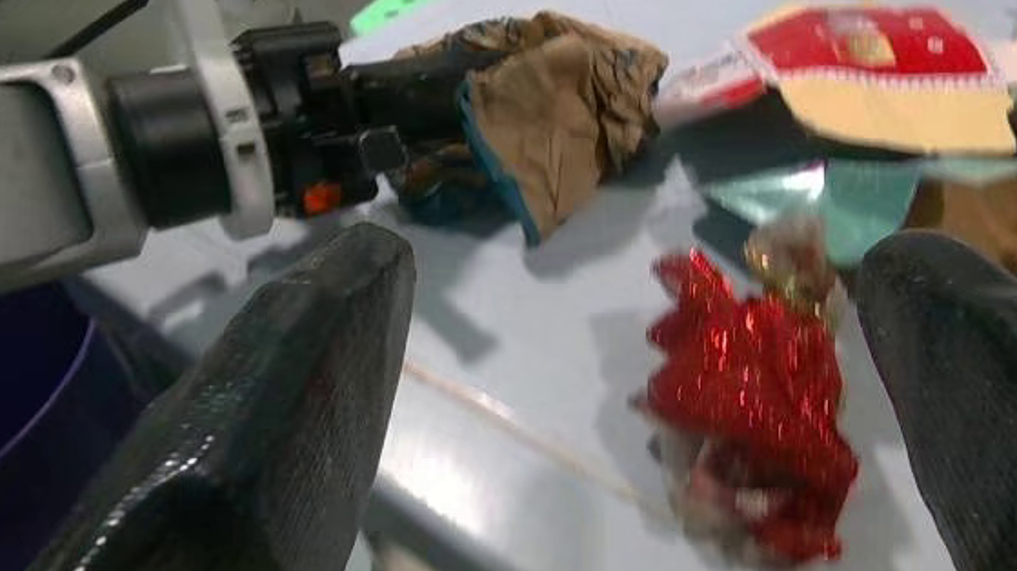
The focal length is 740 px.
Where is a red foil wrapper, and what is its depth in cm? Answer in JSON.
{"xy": [748, 384], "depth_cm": 15.7}
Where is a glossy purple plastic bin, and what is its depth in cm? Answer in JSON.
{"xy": [66, 402], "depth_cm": 44.9}
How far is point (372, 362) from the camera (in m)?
0.08
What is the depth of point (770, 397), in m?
0.15
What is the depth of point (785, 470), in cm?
15.2
